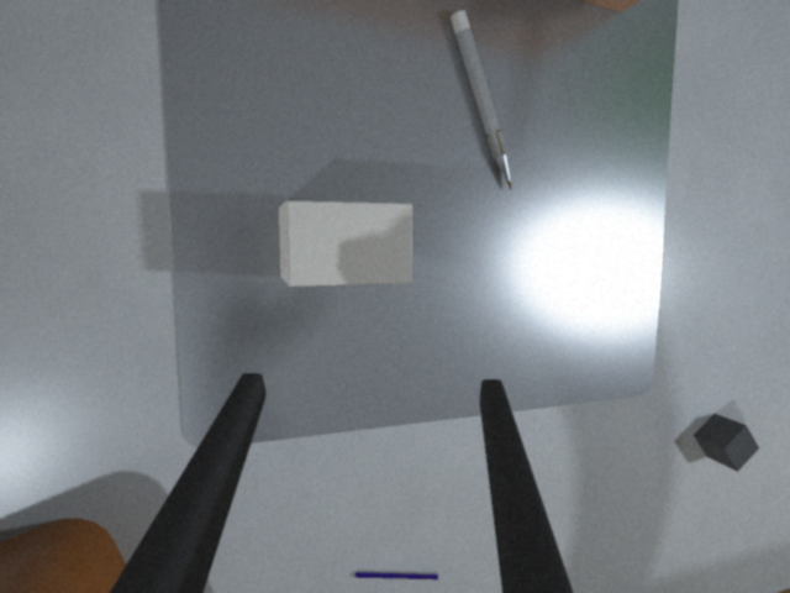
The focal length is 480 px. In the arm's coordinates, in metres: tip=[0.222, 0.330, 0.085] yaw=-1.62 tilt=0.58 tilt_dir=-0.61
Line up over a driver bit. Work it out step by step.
Driver bit: pixel (395, 576)
Where the gripper would land: (310, 313)
Offset right in the image ≈ 0.057 m
Offset up in the image ≈ -0.183 m
Image right, in the arm's axes = (cos(yaw), sin(yaw)) = (cos(-1.62), sin(-1.62)) = (-0.049, -0.999)
Image up, in the arm's axes = (-sin(yaw), cos(yaw)) = (0.999, -0.049)
Move = offset right * image right + offset up * image up = 0.057 * (-0.049, -0.999) + (-0.183) * (0.999, -0.049) = (-0.186, -0.048) m
Goal = tip + move = (0.222, 0.330) + (-0.186, -0.048) = (0.036, 0.282) m
Distance to move = sqrt((-0.186)^2 + (-0.048)^2) = 0.192 m
Lined up before moving (within 0.02 m)? 0.192 >= 0.02, so no
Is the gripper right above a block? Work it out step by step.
Block: pixel (345, 242)
Where the gripper would land: (310, 313)
Offset right in the image ≈ 0.009 m
Offset up in the image ≈ 0.044 m
Image right, in the arm's axes = (cos(yaw), sin(yaw)) = (cos(-1.62), sin(-1.62)) = (-0.049, -0.999)
Image up, in the arm's axes = (-sin(yaw), cos(yaw)) = (0.999, -0.049)
Move = offset right * image right + offset up * image up = 0.009 * (-0.049, -0.999) + 0.044 * (0.999, -0.049) = (0.044, -0.011) m
Goal = tip + move = (0.222, 0.330) + (0.044, -0.011) = (0.266, 0.319) m
Distance to move = sqrt(0.044^2 + (-0.011)^2) = 0.045 m
Lined up (within 0.02 m)? 0.045 >= 0.02, so no
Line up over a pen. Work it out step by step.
Pen: pixel (482, 92)
Where the gripper would land: (310, 313)
Offset right in the image ≈ 0.106 m
Offset up in the image ≈ 0.138 m
Image right, in the arm's axes = (cos(yaw), sin(yaw)) = (cos(-1.62), sin(-1.62)) = (-0.049, -0.999)
Image up, in the arm's axes = (-sin(yaw), cos(yaw)) = (0.999, -0.049)
Move = offset right * image right + offset up * image up = 0.106 * (-0.049, -0.999) + 0.138 * (0.999, -0.049) = (0.133, -0.113) m
Goal = tip + move = (0.222, 0.330) + (0.133, -0.113) = (0.355, 0.217) m
Distance to move = sqrt(0.133^2 + (-0.113)^2) = 0.175 m
Lined up before moving (within 0.02 m)? 0.175 >= 0.02, so no
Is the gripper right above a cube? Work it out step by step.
Cube: pixel (726, 441)
Where the gripper would land: (310, 313)
Offset right in the image ≈ 0.322 m
Offset up in the image ≈ -0.107 m
Image right, in the arm's axes = (cos(yaw), sin(yaw)) = (cos(-1.62), sin(-1.62)) = (-0.049, -0.999)
Image up, in the arm's axes = (-sin(yaw), cos(yaw)) = (0.999, -0.049)
Move = offset right * image right + offset up * image up = 0.322 * (-0.049, -0.999) + (-0.107) * (0.999, -0.049) = (-0.123, -0.316) m
Goal = tip + move = (0.222, 0.330) + (-0.123, -0.316) = (0.099, 0.014) m
Distance to move = sqrt((-0.123)^2 + (-0.316)^2) = 0.339 m
Lined up (within 0.02 m)? 0.339 >= 0.02, so no
